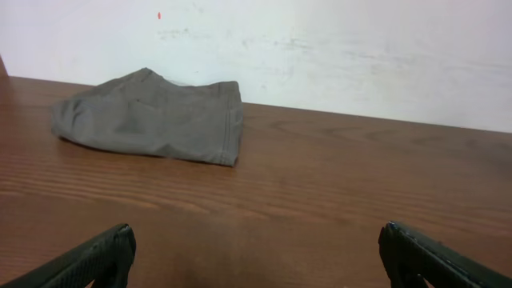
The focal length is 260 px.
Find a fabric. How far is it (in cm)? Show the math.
Location: (141, 115)
Endpoints: (60, 101), (241, 123)
Size in pixels = sqrt((241 - 60)^2 + (123 - 101)^2) = 182 px
Physical size: about 28.4 cm
Depth = focal length * physical size / size in pixels = 260 * 28.4 / 182 = 40.6 cm
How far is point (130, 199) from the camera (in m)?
0.32
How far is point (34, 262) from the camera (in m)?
0.24
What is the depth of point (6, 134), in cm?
39.2
